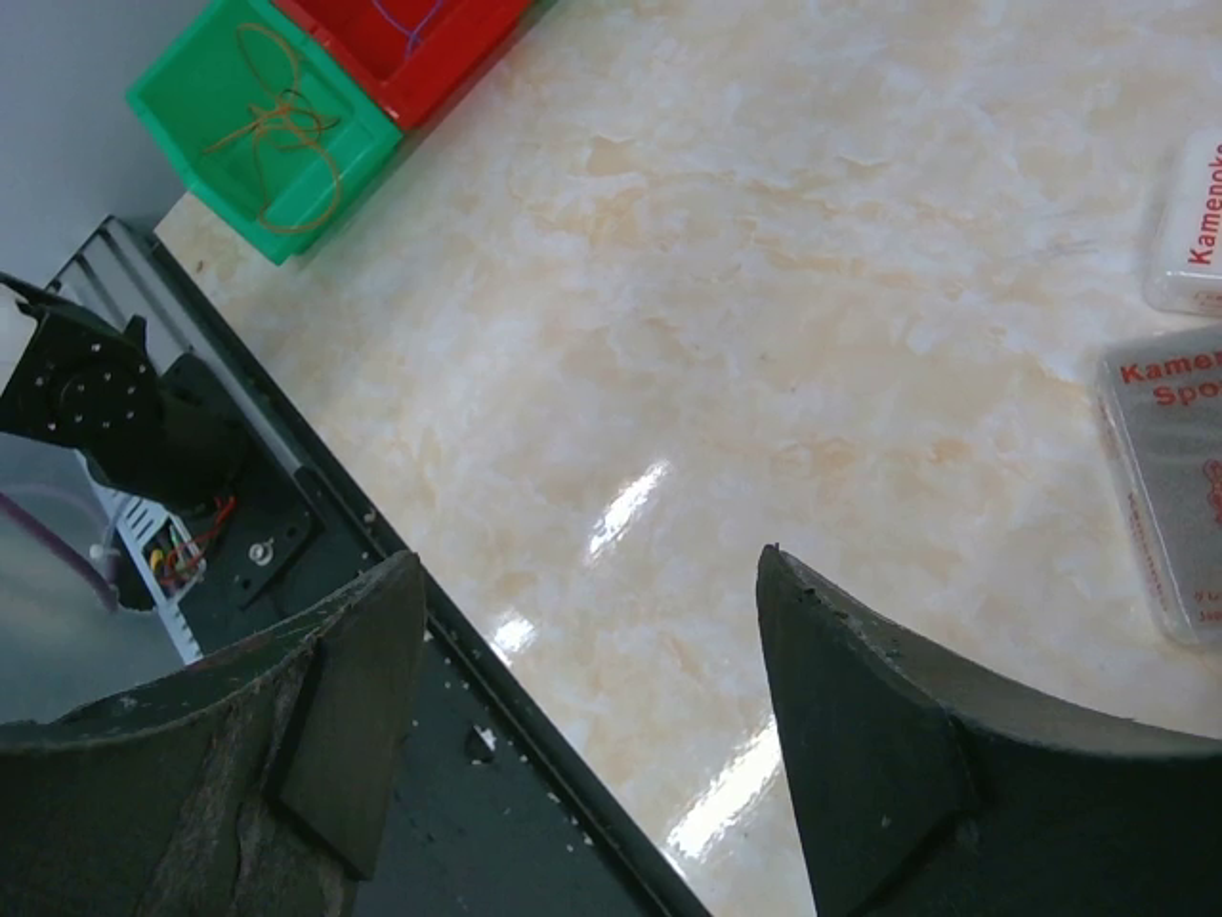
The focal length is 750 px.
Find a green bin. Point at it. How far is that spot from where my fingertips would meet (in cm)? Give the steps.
Where the fingertips would meet: at (592, 566), depth ≈ 14.9 cm
Green bin: at (193, 100), depth ≈ 52.8 cm
Forward = object depth − fingertip depth = 52.8 − 14.9 = 37.9 cm
Right of the fingertips ≈ -29.4 cm
Down from the fingertips ≈ -28.0 cm
Straight-line distance = √(forward² + right² + down²) = √(37.9² + (-29.4)² + (-28.0)²) = 55.5 cm
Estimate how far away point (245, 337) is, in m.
0.516
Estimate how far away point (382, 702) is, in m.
0.117
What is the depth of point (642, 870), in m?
0.314
